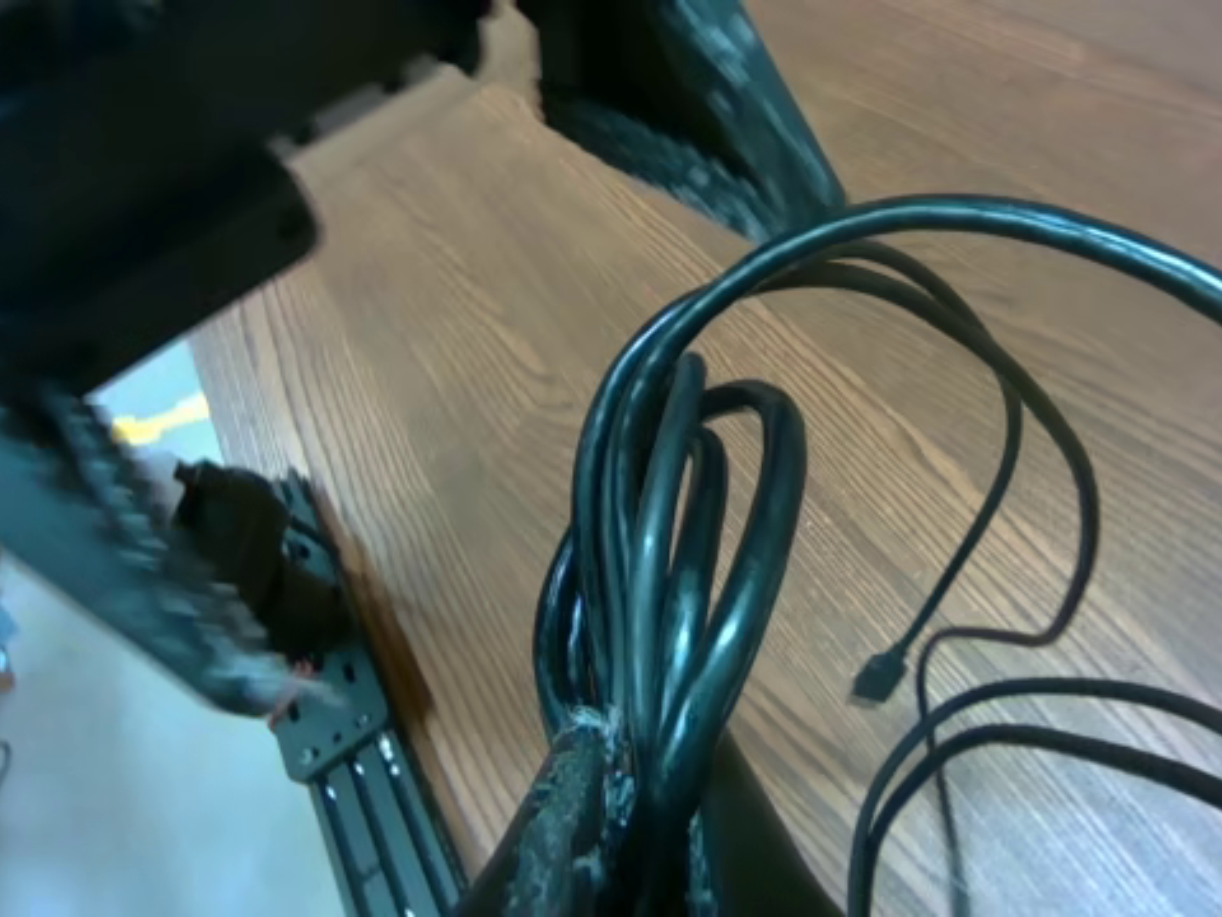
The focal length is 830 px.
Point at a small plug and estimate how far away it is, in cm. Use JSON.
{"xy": [877, 678], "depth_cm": 44.7}
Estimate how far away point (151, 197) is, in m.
0.13
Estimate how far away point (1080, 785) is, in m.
0.39
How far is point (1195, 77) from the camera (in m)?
0.64
